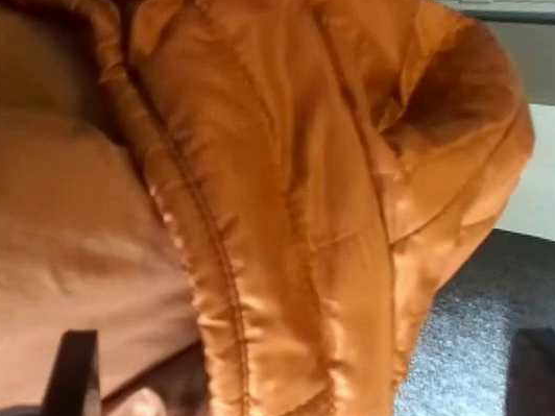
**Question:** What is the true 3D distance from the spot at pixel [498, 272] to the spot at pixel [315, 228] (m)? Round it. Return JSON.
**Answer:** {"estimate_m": 0.68}

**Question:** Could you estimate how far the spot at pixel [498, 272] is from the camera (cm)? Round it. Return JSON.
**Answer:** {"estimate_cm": 84}

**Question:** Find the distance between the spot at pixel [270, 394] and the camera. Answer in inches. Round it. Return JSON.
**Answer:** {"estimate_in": 7}

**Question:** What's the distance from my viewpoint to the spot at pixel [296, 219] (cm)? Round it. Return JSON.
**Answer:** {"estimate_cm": 20}

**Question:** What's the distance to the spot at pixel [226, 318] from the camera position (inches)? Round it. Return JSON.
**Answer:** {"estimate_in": 7}

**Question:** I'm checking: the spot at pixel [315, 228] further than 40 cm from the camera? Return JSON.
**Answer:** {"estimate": false}

